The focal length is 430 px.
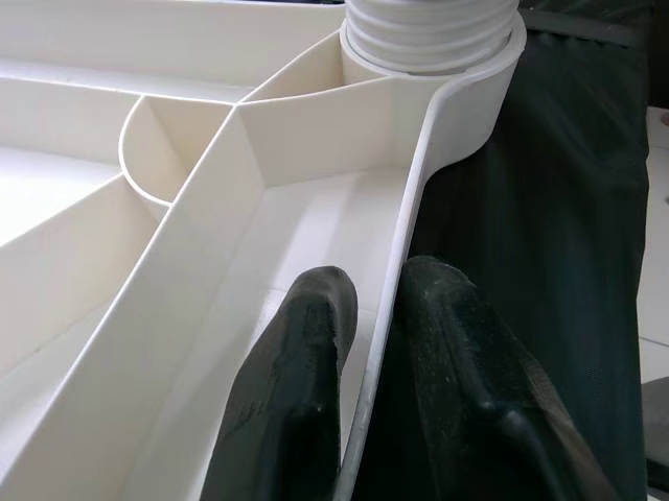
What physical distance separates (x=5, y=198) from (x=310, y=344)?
177mm

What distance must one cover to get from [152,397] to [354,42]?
0.121m

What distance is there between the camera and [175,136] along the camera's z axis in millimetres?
156

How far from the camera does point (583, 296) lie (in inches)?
4.82

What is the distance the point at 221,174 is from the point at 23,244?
5.7 centimetres

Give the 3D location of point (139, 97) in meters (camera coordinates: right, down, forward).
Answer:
(-0.070, -0.052, 0.148)

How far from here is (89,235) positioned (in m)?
0.131

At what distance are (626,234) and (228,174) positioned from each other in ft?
0.417

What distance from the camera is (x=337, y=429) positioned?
62mm

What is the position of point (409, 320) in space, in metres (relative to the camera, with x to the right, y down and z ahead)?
(0.013, 0.014, 0.083)

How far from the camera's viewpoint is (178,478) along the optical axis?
10.6 cm

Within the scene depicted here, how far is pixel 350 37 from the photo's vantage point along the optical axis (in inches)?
5.47

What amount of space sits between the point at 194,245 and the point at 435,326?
3.13 inches

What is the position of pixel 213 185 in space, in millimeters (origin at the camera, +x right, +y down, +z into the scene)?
(-38, -19, 130)

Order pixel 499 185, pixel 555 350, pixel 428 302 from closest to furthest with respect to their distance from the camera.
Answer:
pixel 428 302 < pixel 555 350 < pixel 499 185

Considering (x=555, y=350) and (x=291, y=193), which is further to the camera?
(x=291, y=193)

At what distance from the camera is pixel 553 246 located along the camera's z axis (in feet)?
0.443

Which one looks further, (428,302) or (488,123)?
(488,123)

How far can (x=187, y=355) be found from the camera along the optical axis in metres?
0.125

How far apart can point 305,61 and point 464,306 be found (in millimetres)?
118

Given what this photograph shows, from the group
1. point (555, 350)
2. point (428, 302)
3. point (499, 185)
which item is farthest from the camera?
point (499, 185)

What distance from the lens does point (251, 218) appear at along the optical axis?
0.153 metres
